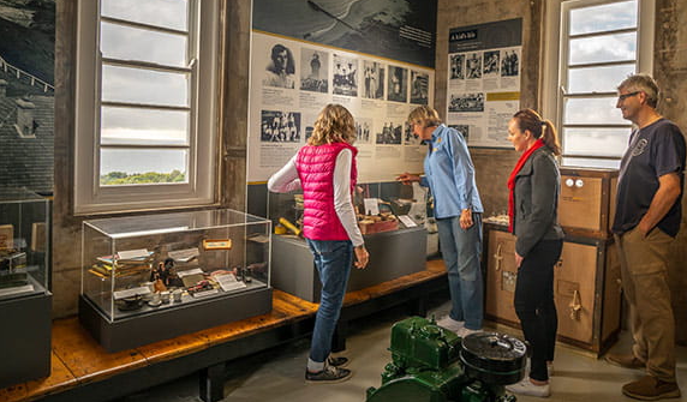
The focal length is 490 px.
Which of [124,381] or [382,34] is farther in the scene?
[382,34]

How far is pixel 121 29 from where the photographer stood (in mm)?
3586

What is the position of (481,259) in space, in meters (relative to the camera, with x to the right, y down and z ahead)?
(1.24, 0.53, 4.36)

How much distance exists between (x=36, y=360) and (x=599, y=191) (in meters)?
3.91

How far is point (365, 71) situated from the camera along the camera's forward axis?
514 cm

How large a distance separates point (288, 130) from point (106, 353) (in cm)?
235

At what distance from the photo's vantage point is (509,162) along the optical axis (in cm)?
531

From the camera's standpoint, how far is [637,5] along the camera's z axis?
434 centimetres

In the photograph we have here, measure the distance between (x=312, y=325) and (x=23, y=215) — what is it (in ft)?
6.48

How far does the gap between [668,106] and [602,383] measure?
246 cm

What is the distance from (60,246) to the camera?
11.3ft

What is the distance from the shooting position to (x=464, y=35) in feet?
18.5

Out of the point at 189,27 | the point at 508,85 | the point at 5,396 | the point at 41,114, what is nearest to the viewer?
the point at 5,396

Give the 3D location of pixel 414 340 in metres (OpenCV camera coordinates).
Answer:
(0.29, 0.56, 1.99)

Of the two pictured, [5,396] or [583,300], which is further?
[583,300]

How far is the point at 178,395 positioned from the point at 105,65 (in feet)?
7.51

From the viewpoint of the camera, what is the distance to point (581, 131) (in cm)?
476

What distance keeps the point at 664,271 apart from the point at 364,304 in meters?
2.24

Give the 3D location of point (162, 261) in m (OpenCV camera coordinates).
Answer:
(-1.17, 0.39, 3.32)

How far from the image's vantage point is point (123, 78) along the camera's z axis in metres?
3.62

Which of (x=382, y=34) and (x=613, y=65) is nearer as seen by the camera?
(x=613, y=65)

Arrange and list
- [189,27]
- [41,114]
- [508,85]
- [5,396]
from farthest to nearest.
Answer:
[508,85]
[189,27]
[41,114]
[5,396]

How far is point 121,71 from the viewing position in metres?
3.61
